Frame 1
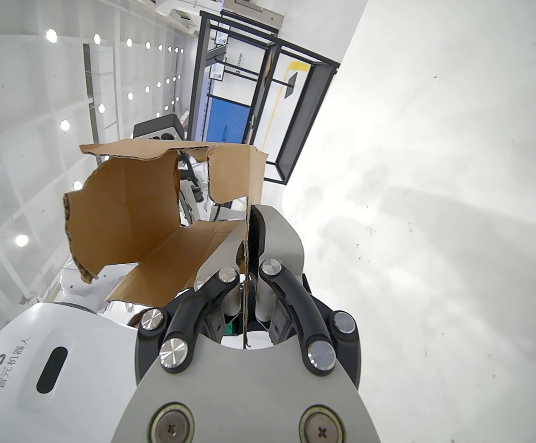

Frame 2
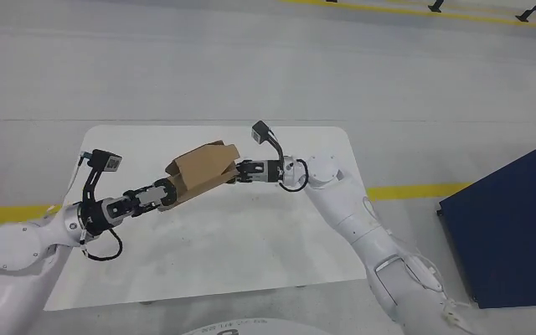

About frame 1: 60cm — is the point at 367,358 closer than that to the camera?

yes

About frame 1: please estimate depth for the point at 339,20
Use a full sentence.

The distance from the camera to the point at 339,20 comes out to 162.7cm.

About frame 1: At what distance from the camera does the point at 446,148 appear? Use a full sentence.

Looking through the camera, the point at 446,148 is about 21.2cm away.

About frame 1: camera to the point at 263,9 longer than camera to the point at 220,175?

yes

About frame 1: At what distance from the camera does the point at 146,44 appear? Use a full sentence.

The range from the camera to the point at 146,44 is 439.6cm.

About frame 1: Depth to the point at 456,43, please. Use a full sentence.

Relative to the camera, the point at 456,43 sits at a depth of 20.4cm.

